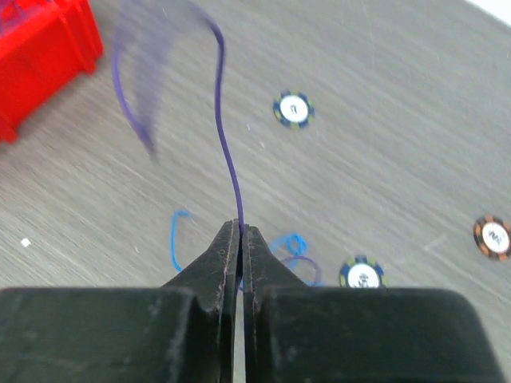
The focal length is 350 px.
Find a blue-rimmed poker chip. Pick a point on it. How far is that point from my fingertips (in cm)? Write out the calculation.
Where the fingertips would meet: pixel (240, 231), depth: about 14.9 cm
Blue-rimmed poker chip: pixel (293, 108), depth: about 33.3 cm
Ahead = object depth - fingertip depth = 33.3 - 14.9 = 18.4 cm
Right of the fingertips: about 4.8 cm
Down from the fingertips: about -9.8 cm
Total distance = sqrt(ahead^2 + right^2 + down^2) = sqrt(18.4^2 + 4.8^2 + (-9.8)^2) = 21.4 cm
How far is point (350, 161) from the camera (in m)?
0.324
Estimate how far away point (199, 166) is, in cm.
30.0
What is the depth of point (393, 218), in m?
0.311
